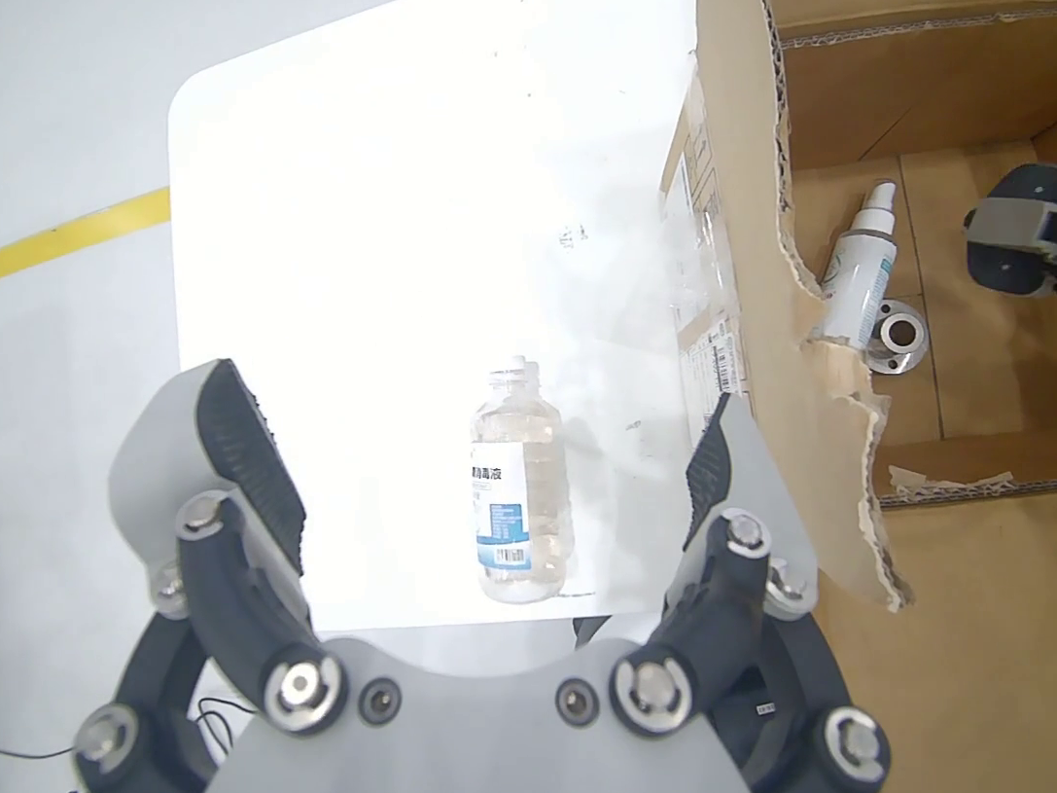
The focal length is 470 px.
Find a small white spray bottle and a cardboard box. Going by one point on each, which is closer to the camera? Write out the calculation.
Small white spray bottle: at (862, 261), depth ≈ 31.1 cm
Cardboard box: at (934, 28), depth ≈ 20.9 cm
Comparison: 20.9 < 31.1
Closer: cardboard box
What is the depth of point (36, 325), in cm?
130.6
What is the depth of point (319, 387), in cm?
44.2
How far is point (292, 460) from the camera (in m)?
0.443
